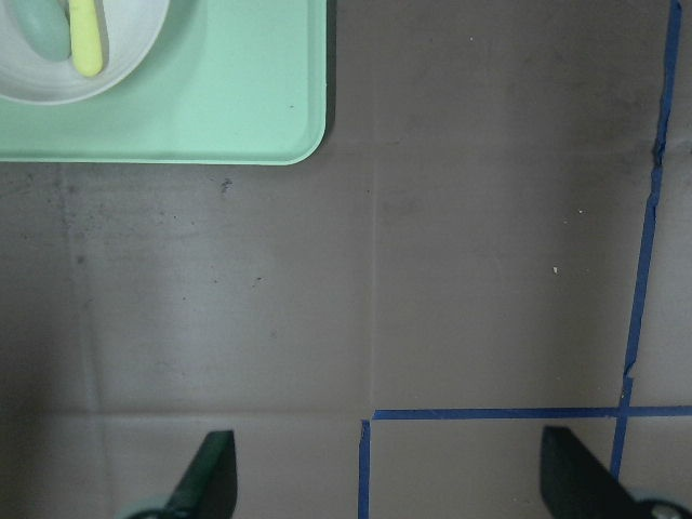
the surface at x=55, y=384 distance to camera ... 44.9cm.
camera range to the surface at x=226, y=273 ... 42.7cm.
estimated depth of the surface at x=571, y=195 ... 41.8cm.
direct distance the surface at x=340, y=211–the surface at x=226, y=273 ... 11.0cm.
